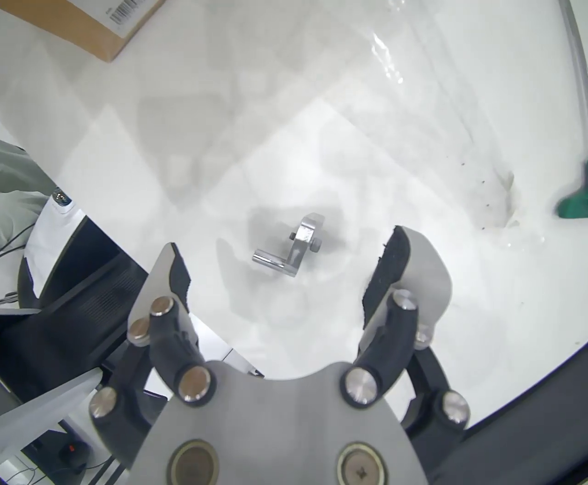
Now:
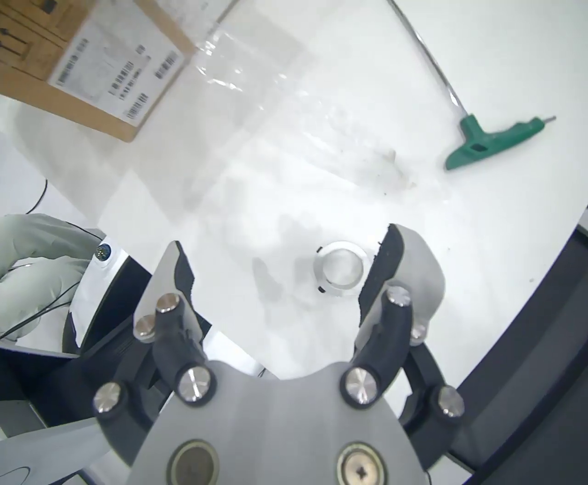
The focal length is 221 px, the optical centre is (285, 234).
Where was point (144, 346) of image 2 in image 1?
on the gripper
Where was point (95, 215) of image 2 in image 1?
[55, 168]
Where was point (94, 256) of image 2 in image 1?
[52, 198]
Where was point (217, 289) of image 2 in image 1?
[230, 297]
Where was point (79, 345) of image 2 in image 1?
[37, 296]
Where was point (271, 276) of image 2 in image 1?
[307, 296]
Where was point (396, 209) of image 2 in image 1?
[485, 247]
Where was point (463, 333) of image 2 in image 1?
[502, 383]
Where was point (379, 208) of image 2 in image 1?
[468, 242]
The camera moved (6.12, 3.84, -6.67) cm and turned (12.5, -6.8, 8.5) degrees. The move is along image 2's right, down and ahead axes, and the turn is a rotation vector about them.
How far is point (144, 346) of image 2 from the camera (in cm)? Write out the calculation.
In image 1: it moves with the camera, so can't triangulate
Depth by eye ≈ 8.0 cm
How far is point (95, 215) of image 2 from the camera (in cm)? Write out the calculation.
In image 1: (55, 168)
Lens distortion: too large to triangulate
Depth by eye ≈ 28.7 cm
